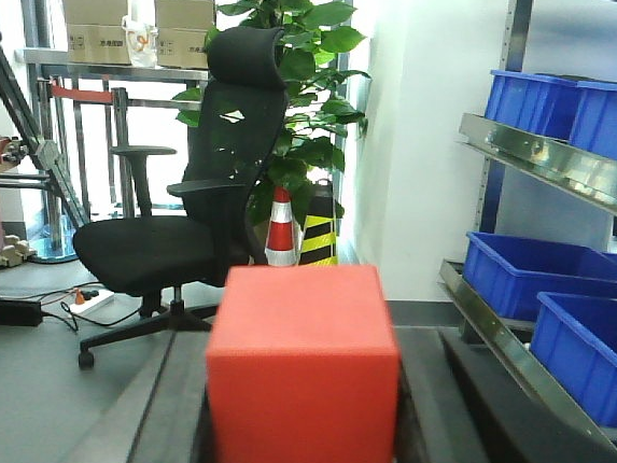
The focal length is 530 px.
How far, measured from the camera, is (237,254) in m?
1.67

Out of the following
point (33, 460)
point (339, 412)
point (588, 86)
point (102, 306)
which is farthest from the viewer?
point (102, 306)

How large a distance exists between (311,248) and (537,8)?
113.3 centimetres

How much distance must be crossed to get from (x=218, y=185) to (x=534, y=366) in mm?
940

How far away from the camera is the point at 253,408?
0.278ft

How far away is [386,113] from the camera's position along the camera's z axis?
2.06 metres

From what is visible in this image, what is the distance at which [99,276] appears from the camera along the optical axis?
5.025 feet

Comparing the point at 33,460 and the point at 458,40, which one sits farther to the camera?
the point at 458,40

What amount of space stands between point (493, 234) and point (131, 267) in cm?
119.2

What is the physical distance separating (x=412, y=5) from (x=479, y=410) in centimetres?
191.9

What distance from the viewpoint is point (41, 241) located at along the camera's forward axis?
2748mm

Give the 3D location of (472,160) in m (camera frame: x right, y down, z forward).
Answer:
(0.596, -0.258, 1.946)

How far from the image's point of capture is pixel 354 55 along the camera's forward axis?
267.1 cm

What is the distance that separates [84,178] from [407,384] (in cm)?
261.9

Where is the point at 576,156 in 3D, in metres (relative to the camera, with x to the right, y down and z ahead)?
(0.605, -0.170, 1.216)

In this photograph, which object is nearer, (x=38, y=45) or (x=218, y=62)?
(x=218, y=62)

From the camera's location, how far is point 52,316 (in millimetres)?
2095

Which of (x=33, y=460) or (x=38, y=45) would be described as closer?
(x=33, y=460)

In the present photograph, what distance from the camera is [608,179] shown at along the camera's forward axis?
1.12m

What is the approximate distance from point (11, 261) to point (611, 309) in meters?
2.48

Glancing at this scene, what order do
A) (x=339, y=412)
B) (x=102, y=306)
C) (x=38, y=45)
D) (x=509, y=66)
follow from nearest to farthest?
(x=339, y=412) → (x=509, y=66) → (x=102, y=306) → (x=38, y=45)

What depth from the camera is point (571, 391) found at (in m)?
1.25

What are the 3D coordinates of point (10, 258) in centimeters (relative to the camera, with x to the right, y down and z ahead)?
(-142.4, 13.1, 253.3)
